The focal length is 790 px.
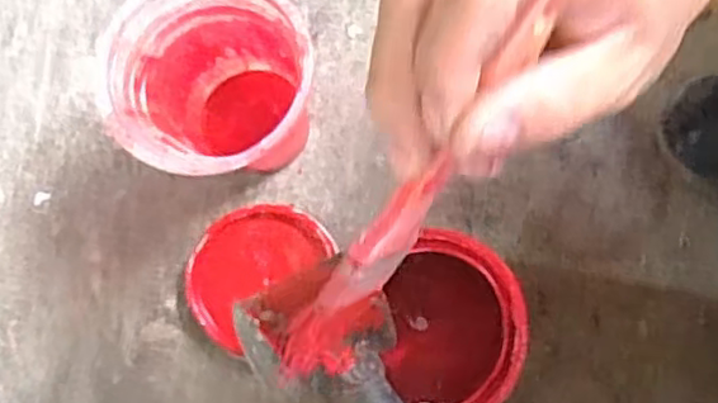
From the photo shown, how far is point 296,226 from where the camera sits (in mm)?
555

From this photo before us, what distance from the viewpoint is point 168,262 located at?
564 mm

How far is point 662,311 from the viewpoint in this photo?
1.716 feet

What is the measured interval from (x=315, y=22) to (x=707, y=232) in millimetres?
315

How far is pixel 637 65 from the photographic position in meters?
0.209

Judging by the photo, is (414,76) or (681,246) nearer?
(414,76)

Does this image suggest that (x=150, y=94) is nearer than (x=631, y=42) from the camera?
No

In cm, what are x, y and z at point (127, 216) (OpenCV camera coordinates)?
(-15.5, 0.9, 57.1)

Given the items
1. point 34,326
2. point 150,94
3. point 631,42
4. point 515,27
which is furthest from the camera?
point 34,326

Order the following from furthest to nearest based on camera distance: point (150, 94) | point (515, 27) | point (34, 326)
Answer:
point (34, 326)
point (150, 94)
point (515, 27)

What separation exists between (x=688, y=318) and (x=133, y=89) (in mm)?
383

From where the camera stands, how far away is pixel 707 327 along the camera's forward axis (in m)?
0.519

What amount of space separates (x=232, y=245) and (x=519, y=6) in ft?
1.308

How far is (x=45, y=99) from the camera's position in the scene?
0.592 m

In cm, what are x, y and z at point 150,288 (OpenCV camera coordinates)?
(-13.7, 5.7, 56.3)

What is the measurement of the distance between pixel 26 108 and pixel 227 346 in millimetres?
225

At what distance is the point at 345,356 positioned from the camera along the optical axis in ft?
0.986

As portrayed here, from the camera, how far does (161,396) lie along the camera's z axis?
0.548 m

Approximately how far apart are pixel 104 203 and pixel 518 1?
45.0 cm

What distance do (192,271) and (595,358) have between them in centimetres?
27.4

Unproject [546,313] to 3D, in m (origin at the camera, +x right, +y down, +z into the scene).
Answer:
(0.127, 0.076, 0.529)

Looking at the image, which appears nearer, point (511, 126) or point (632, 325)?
point (511, 126)

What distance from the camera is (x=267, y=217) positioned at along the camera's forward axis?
0.553 meters
